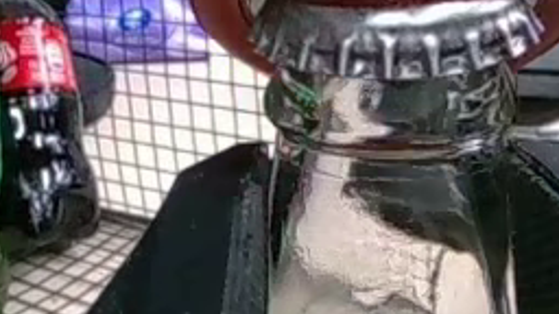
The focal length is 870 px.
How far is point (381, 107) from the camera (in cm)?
8.4
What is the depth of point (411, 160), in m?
0.085
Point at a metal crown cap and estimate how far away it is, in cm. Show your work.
Pixel: (387, 22)
Edges: (254, 25), (540, 25)
Span in the image = 540 - 254 = 286 px
Physical span: about 2.9 cm
Depth = focal length * physical span / span in the image = 870 * 2.9 / 286 = 8.8 cm
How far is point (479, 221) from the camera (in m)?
0.087
